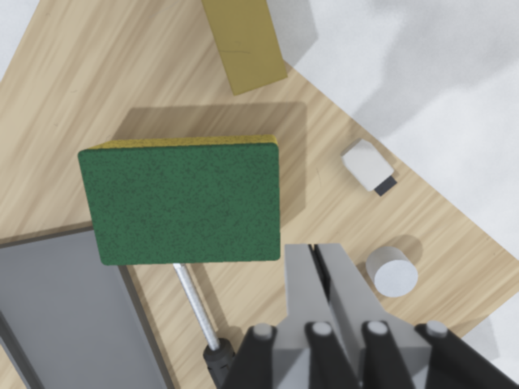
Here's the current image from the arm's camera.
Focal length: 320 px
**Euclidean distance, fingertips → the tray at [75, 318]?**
21.3 centimeters

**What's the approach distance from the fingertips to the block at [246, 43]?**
4.3 centimeters

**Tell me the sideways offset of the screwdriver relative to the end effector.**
left by 5.4 centimeters

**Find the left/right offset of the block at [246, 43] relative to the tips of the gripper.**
left by 2.9 centimeters

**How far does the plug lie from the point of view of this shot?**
20.1 centimeters

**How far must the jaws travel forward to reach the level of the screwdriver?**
7.4 centimeters

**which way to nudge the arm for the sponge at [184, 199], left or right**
left

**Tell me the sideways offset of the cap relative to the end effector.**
right by 6.7 centimeters

